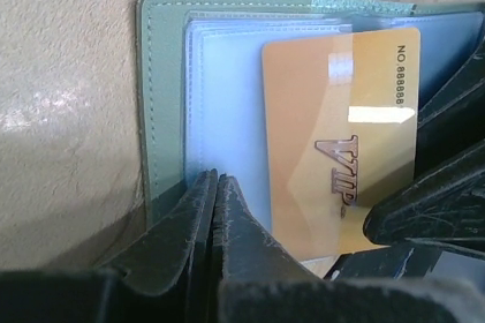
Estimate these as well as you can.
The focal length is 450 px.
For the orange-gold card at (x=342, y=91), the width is 4.9 centimeters.
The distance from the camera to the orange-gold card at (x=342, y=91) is 14.2 centimeters.
